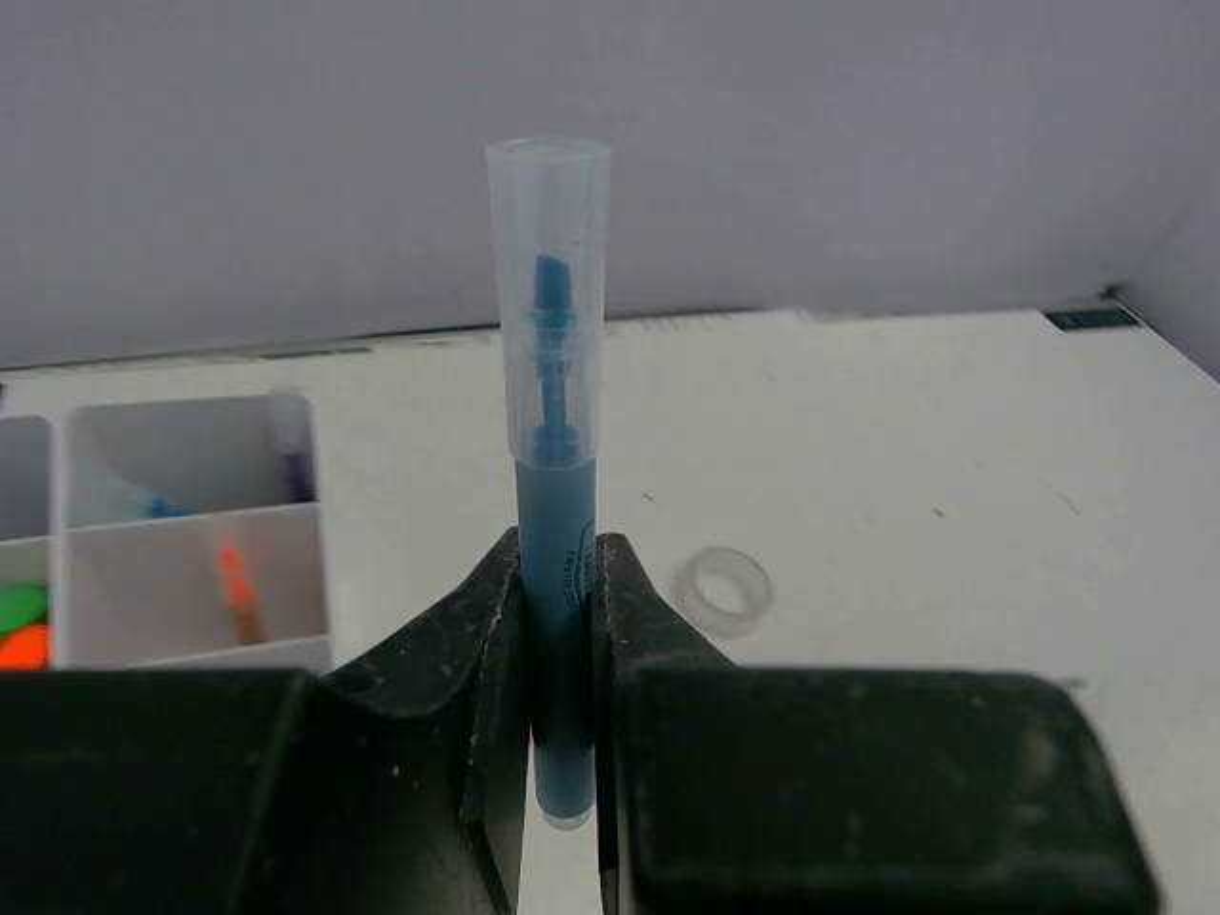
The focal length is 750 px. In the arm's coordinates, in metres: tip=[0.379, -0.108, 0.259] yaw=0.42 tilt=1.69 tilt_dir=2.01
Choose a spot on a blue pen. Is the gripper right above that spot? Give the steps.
Blue pen: pixel (540, 281)
Spot straight below the gripper: (498, 910)
Gap right in the picture ≈ -0.011 m (measured parallel to the ground, though from here the point appears right of the landing spot)
Gap up in the picture ≈ -0.016 m (measured parallel to the ground, though from here the point appears above the landing spot)
Picture right, in the arm's axes = (cos(yaw), sin(yaw)) = (cos(0.42), sin(0.42)) = (0.913, 0.408)
Picture up, in the arm's axes = (-sin(yaw), cos(yaw)) = (-0.408, 0.913)
Move = gap right × picture right + gap up × picture up = -0.011 × (0.913, 0.408) + (-0.016) × (-0.408, 0.913) = (-0.004, -0.019) m
New position = tip + move = (0.379, -0.108) + (-0.004, -0.019) = (0.375, -0.127) m
Length of the move = √((-0.004)² + (-0.019)²) = 0.019 m
Lined up (within 0.02 m)? 0.019 < 0.02, so yes
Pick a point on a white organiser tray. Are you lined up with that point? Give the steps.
White organiser tray: pixel (134, 580)
Spot straight below the gripper: (498, 910)
Gap right in the picture ≈ -0.163 m
Gap up in the picture ≈ 0.087 m
Picture right, in the arm's axes = (cos(yaw), sin(yaw)) = (cos(0.42), sin(0.42)) = (0.913, 0.408)
Picture up, in the arm's axes = (-sin(yaw), cos(yaw)) = (-0.408, 0.913)
Move = gap right × picture right + gap up × picture up = -0.163 × (0.913, 0.408) + 0.087 × (-0.408, 0.913) = (-0.184, 0.013) m
New position = tip + move = (0.379, -0.108) + (-0.184, 0.013) = (0.195, -0.095) m
Length of the move = √((-0.184)² + 0.013²) = 0.184 m
Lined up (within 0.02 m)? 0.184 ≥ 0.02, so no
